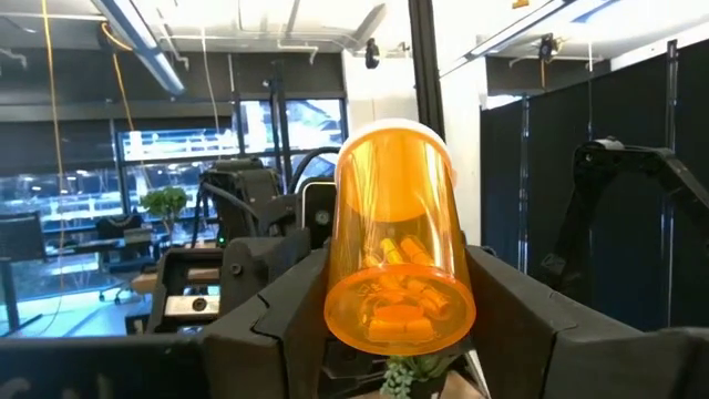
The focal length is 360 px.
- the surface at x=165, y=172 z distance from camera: 3695 mm
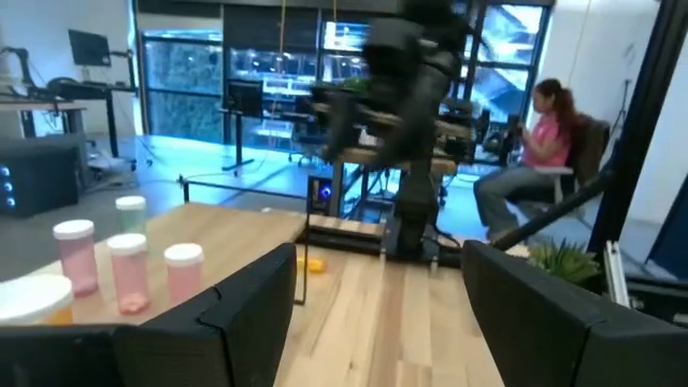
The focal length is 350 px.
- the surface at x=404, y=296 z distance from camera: 611 mm
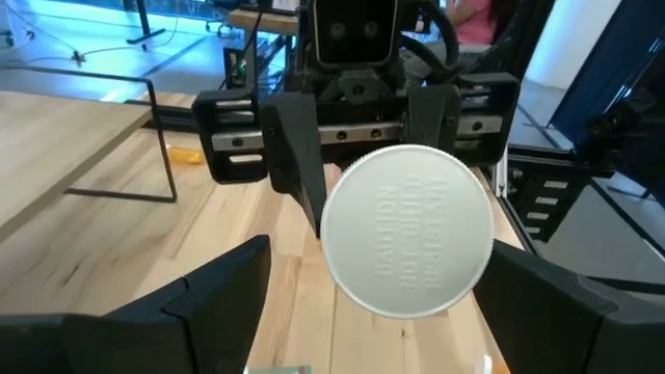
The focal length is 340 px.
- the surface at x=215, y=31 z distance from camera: 4124 mm
